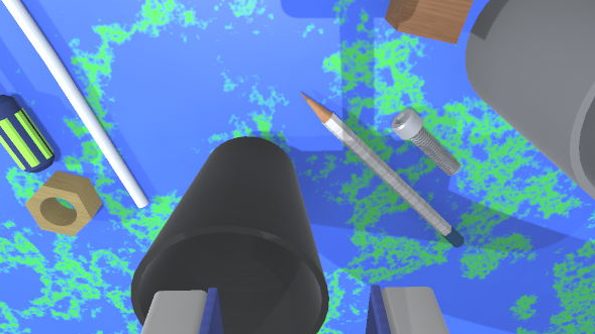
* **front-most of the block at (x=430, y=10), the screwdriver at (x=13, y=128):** The block.
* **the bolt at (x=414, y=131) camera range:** 23 cm.
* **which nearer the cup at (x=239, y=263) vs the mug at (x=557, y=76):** The mug.
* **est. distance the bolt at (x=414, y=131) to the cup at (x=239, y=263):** 12 cm.
